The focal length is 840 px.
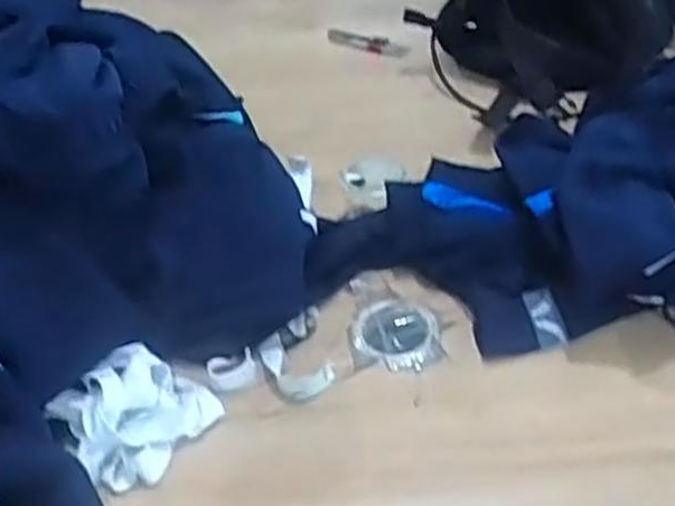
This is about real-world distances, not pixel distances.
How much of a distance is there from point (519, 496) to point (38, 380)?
0.337 metres

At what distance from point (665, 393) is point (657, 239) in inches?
4.43

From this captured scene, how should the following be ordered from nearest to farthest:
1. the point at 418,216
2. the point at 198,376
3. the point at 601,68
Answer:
the point at 198,376
the point at 418,216
the point at 601,68

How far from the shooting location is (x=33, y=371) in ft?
1.915

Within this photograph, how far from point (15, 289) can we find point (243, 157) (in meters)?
0.230

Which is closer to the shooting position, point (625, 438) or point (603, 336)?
point (625, 438)

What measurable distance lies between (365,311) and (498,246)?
0.120m

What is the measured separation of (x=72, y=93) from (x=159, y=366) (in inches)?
8.22

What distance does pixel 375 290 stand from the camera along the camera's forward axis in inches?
27.27

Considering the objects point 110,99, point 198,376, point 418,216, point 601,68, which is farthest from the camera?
point 601,68

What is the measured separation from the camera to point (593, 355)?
629 mm

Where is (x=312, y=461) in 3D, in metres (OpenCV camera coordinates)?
(-0.017, 0.145, 0.583)

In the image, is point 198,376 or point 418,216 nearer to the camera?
point 198,376

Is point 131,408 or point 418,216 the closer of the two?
point 131,408

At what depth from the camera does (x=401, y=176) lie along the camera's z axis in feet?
2.581

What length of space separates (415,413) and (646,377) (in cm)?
17.2

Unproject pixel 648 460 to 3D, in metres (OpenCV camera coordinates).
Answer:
(0.210, 0.140, 0.565)

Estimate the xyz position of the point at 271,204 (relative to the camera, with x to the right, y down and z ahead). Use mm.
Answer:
(-54, -40, 688)

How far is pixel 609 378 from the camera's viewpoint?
2.011 ft

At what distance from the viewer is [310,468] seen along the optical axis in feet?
1.900

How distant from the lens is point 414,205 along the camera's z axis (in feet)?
2.312

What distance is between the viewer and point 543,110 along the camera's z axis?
0.846 m

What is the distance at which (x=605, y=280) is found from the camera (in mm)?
595
